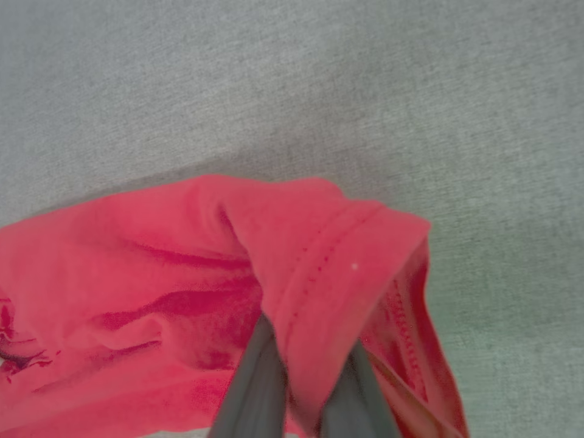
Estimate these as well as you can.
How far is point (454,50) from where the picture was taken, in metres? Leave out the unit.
0.144
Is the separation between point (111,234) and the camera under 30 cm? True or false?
true
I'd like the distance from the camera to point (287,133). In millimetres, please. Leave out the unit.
162
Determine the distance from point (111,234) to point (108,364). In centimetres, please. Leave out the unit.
7.4
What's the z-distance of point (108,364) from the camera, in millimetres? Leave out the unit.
168
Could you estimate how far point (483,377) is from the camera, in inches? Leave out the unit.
5.2
